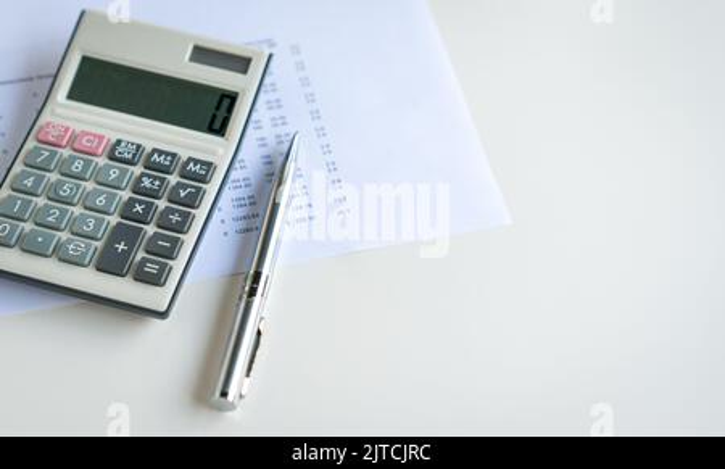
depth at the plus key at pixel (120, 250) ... 47.9 cm
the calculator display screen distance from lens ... 51.4 cm
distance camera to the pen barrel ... 46.7 cm
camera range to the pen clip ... 47.5 cm
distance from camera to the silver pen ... 47.7 cm
